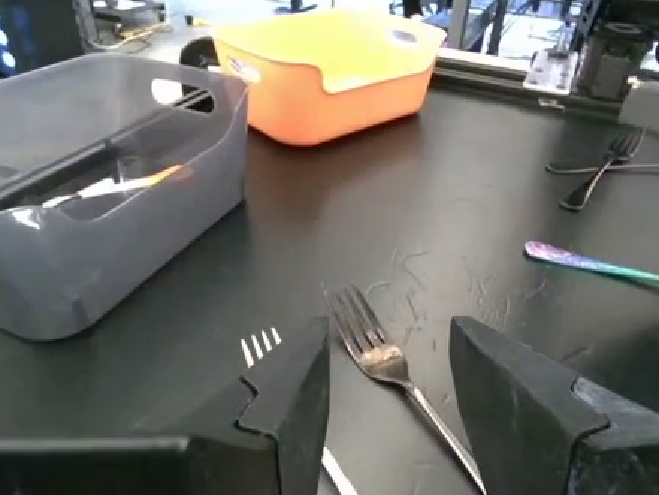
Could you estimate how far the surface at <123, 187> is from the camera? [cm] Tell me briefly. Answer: It's roughly 31.9 cm from the lens.
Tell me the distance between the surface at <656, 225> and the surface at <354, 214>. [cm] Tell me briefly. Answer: Around 22.4 cm, point to point.
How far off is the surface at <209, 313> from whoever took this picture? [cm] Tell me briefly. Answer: The depth is 26.6 cm.
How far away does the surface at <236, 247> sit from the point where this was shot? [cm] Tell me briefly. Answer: I'd say 31.4 cm.
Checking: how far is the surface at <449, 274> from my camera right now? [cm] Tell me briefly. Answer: Around 29.6 cm.
